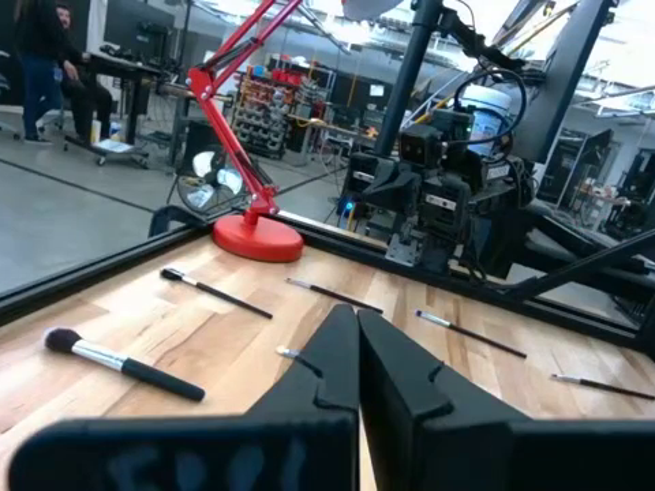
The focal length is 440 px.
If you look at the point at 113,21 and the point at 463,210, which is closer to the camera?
the point at 463,210

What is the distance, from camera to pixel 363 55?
3395 mm

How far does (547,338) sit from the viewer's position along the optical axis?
0.497 m

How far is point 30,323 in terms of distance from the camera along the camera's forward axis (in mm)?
301

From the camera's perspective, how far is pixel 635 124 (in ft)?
9.821

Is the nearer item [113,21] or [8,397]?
[8,397]

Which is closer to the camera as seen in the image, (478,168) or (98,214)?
(478,168)

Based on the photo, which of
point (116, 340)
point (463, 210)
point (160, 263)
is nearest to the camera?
point (116, 340)

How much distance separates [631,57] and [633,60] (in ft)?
0.087

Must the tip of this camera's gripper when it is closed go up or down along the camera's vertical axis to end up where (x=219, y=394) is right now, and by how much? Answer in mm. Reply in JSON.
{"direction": "down", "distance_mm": 80}

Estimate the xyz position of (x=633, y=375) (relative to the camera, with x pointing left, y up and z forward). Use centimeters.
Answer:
(-32.8, -14.0, 47.2)

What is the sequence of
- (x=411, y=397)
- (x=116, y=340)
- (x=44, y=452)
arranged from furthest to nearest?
(x=116, y=340), (x=411, y=397), (x=44, y=452)

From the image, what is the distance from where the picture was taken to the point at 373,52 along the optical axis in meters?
3.367

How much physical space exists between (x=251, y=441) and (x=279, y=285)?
41.1 cm

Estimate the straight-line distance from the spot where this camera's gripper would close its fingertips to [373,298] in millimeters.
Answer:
367

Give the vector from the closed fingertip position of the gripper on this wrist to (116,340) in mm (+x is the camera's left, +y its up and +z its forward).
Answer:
(159, -48, 202)

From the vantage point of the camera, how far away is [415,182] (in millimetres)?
542

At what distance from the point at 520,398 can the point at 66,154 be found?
3.024m

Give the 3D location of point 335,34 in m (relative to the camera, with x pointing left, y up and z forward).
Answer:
(-0.055, 1.593, 3.341)

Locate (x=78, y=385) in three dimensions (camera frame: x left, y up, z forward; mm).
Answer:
(154, -86, 268)

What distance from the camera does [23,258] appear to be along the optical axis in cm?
167.2

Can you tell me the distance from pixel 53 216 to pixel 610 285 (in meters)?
2.167

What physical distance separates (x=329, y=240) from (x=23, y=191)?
217.5cm

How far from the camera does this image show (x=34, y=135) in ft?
9.436

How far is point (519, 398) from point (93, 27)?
12.755 feet

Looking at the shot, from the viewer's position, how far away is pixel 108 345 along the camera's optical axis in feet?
0.997

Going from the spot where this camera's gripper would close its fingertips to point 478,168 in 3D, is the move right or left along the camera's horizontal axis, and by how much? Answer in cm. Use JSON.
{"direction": "right", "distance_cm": 18.0}
